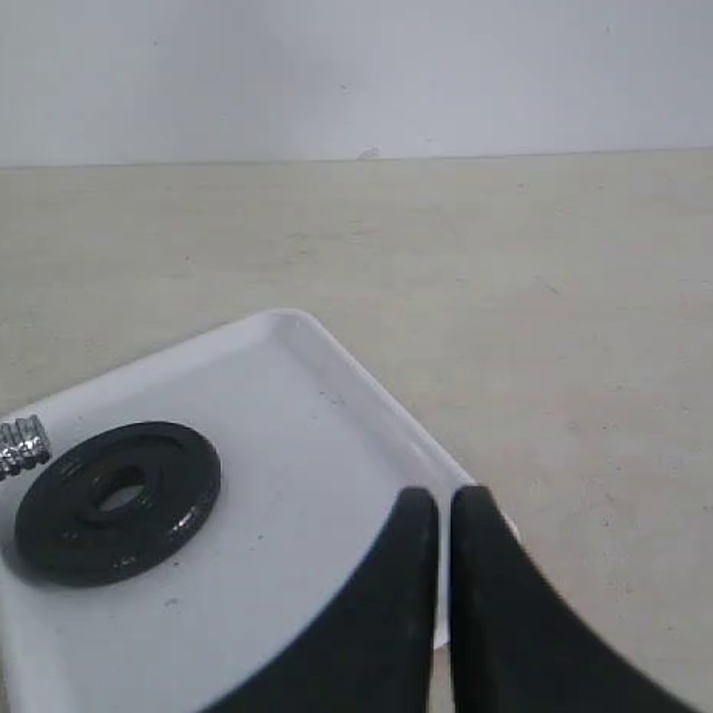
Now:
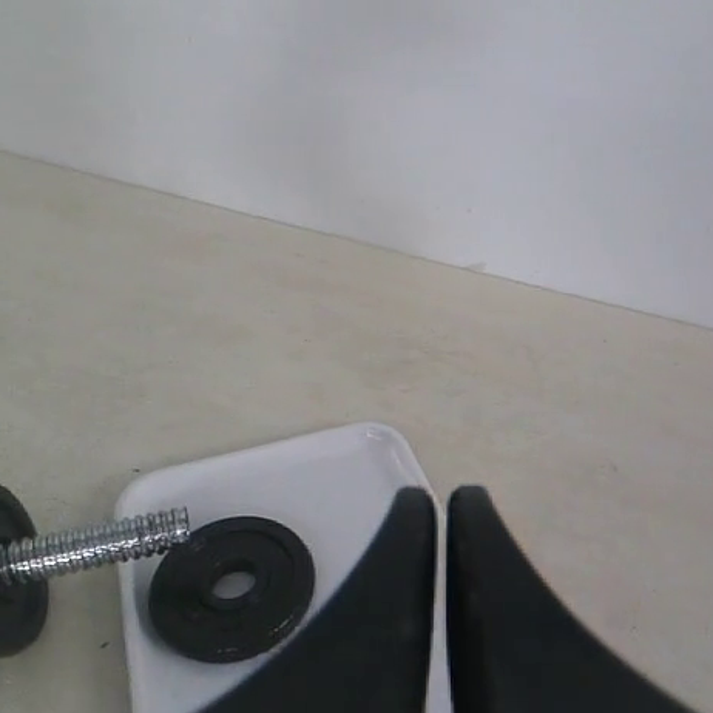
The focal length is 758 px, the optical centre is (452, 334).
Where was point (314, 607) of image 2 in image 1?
[225, 499]
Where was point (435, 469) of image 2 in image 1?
[352, 338]
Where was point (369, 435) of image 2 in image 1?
[270, 324]
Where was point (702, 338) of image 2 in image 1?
[625, 161]
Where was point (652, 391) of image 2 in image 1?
[580, 216]
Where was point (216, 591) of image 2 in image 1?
[100, 508]
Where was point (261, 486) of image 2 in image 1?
[149, 400]
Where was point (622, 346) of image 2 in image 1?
[540, 186]
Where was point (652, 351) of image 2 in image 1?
[573, 183]
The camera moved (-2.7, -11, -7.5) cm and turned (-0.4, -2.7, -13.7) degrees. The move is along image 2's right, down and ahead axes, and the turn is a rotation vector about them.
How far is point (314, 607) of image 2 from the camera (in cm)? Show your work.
Same point in image 1: (225, 499)
Lens distortion: small
With the camera's turn undone = (225, 499) rotated by (0.4, 2.7, 13.7) degrees = (232, 438)
Disparity in y = 438 − 607 = -169 px
Pixels from centre = 438 − 334 = 104 px
Depth = (focal length × move down − pixels from centre × move ahead) ÷ disparity = (758 × (-11) − 104 × (-7.5)) ÷ (-169) = (-8338 − (-780)) ÷ (-169) = -7558 ÷ (-169) = 44.7 cm
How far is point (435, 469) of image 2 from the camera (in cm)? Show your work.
Same point in image 1: (352, 338)
Lens distortion: small
With the camera's turn undone = (352, 338) rotated by (0.4, 2.7, 13.7) degrees = (390, 313)
Disparity in y = 313 − 469 = -156 px
Pixels from centre = 313 − 334 = -21 px
Depth = (focal length × move down − pixels from centre × move ahead) ÷ disparity = (758 × (-11) − (-21) × (-7.5)) ÷ (-156) = (-8338 − 157.5) ÷ (-156) = -8495.5 ÷ (-156) = 54.5 cm
